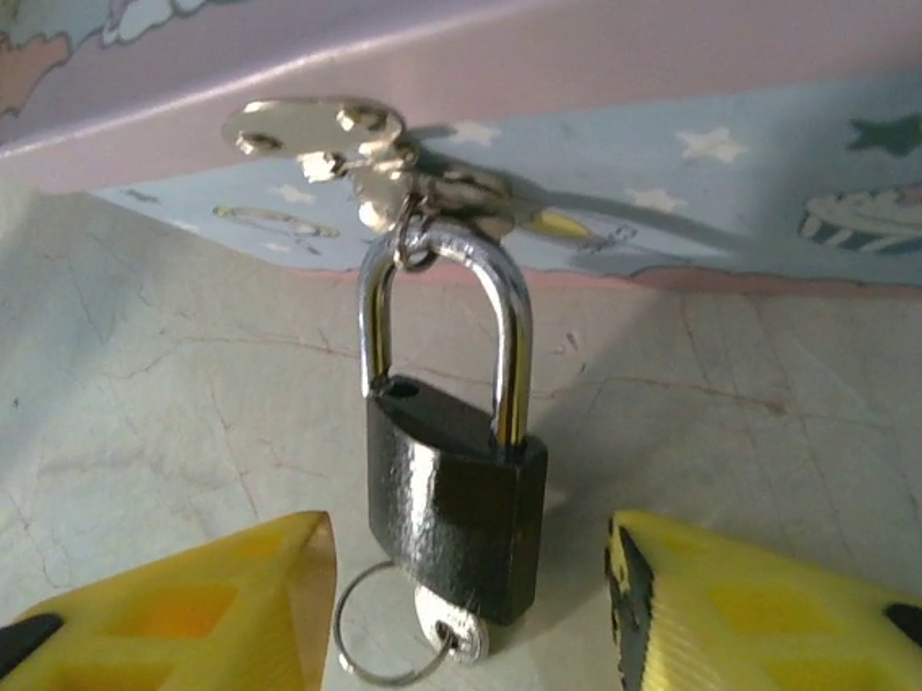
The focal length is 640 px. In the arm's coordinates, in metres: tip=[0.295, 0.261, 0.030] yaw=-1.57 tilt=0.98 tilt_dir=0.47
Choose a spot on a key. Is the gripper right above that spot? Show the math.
Key: pixel (454, 631)
Going straight down, the gripper lands at: (469, 543)
Offset right in the picture ≈ -0.014 m
Offset up in the picture ≈ -0.014 m
Picture right, in the arm's axes = (cos(yaw), sin(yaw)) = (cos(-1.57), sin(-1.57)) = (0.001, -1.000)
Picture up, in the arm's axes = (-sin(yaw), cos(yaw)) = (1.000, 0.001)
Move = offset right × picture right + offset up × picture up = -0.014 × (0.001, -1.000) + (-0.014) × (1.000, 0.001) = (-0.014, 0.014) m
New position = tip + move = (0.295, 0.261) + (-0.014, 0.014) = (0.281, 0.275) m
Distance to move = √((-0.014)² + 0.014²) = 0.01980 m
Lined up (within 0.02 m)? 0.01980 < 0.02, so yes
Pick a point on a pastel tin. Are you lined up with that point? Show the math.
Pastel tin: pixel (483, 8)
Going straight down, the gripper lands at: (469, 543)
Offset right in the picture ≈ 0.036 m
Offset up in the picture ≈ 0.038 m
Picture right, in the arm's axes = (cos(yaw), sin(yaw)) = (cos(-1.57), sin(-1.57)) = (0.001, -1.000)
Picture up, in the arm's axes = (-sin(yaw), cos(yaw)) = (1.000, 0.001)
Move = offset right × picture right + offset up × picture up = 0.036 × (0.001, -1.000) + 0.038 × (1.000, 0.001) = (0.038, -0.036) m
New position = tip + move = (0.295, 0.261) + (0.038, -0.036) = (0.333, 0.225) m
Distance to move = √(0.038² + (-0.036)²) = 0.052 m
Lined up (within 0.02 m)? 0.052 ≥ 0.02, so no
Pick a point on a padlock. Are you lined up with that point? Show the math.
Padlock: pixel (451, 504)
Going straight down, the gripper lands at: (469, 543)
Offset right in the picture ≈ 0.003 m
Offset up in the picture ≈ 0.005 m
Picture right, in the arm's axes = (cos(yaw), sin(yaw)) = (cos(-1.57), sin(-1.57)) = (0.001, -1.000)
Picture up, in the arm's axes = (-sin(yaw), cos(yaw)) = (1.000, 0.001)
Move = offset right × picture right + offset up × picture up = 0.003 × (0.001, -1.000) + 0.005 × (1.000, 0.001) = (0.005, -0.003) m
New position = tip + move = (0.295, 0.261) + (0.005, -0.003) = (0.300, 0.258) m
Distance to move = √(0.005² + (-0.003)²) = 0.006 m
Lined up (within 0.02 m)? 0.006 < 0.02, so yes
